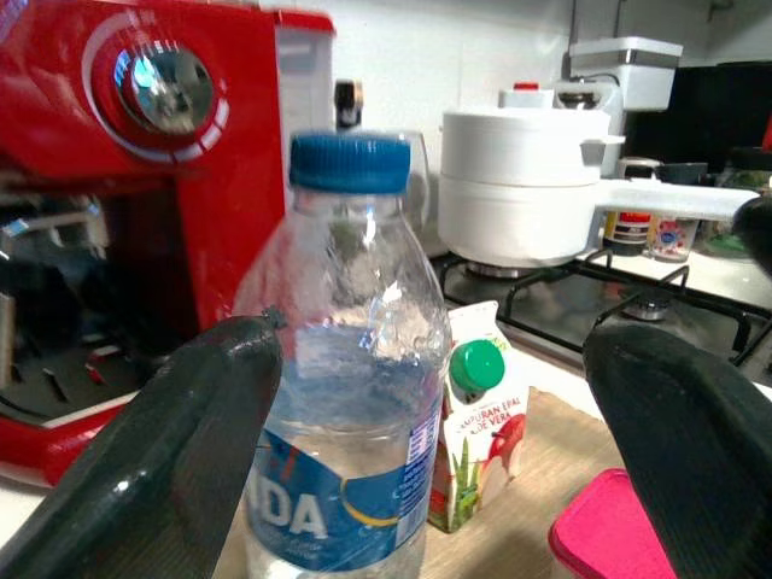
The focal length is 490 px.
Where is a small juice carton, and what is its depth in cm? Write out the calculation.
Position in the image: (477, 428)
Endpoints: (472, 516), (494, 302)
Span in pixels = sqrt((494 - 472)^2 + (516 - 302)^2) = 215 px
True span ≈ 12.1 cm
Depth = focal length * true span / span in pixels = 490 * 12.1 / 215 = 27.6 cm
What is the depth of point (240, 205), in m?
0.312
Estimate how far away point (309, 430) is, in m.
0.125
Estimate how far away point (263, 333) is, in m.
0.089
